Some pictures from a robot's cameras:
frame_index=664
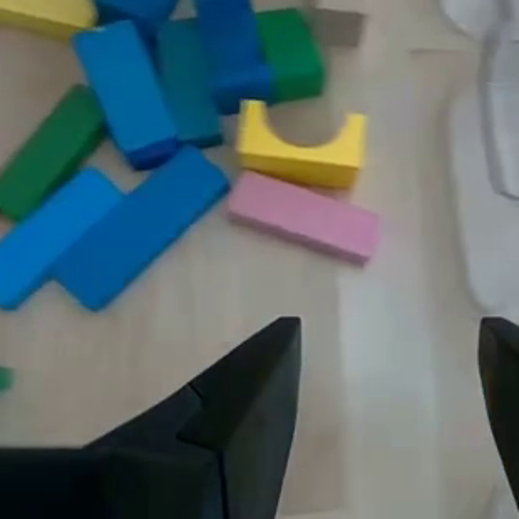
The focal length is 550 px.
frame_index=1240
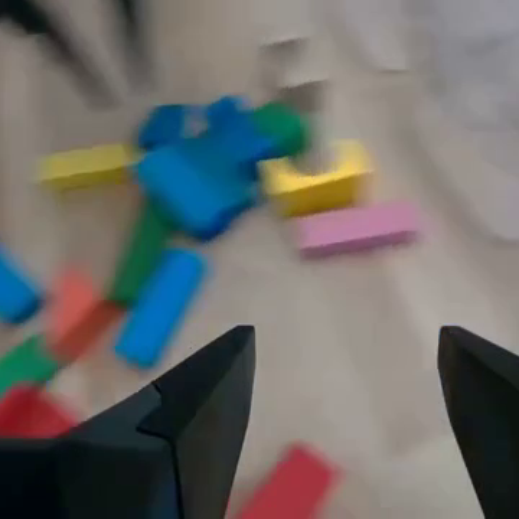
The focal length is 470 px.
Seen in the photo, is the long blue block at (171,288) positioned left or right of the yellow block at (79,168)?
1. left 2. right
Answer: 2. right
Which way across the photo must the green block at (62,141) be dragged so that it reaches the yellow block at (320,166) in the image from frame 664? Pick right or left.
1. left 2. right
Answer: 2. right
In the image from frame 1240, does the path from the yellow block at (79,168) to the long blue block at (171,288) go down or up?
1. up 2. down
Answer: 2. down
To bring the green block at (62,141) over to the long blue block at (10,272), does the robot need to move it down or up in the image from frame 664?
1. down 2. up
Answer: 1. down
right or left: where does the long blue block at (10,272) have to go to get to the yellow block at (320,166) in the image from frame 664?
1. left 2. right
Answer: 2. right
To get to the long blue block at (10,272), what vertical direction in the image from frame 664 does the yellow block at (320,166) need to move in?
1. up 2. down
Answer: 2. down
